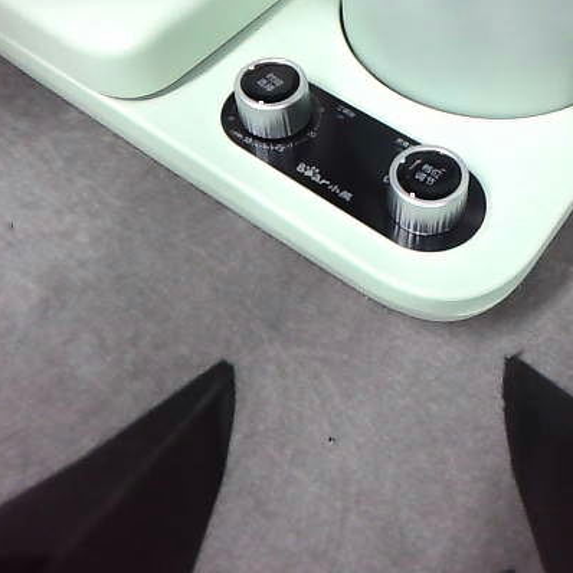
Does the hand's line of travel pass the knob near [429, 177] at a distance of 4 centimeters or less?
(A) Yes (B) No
(A) Yes
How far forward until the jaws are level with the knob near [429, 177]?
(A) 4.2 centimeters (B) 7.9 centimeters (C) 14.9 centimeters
(C) 14.9 centimeters
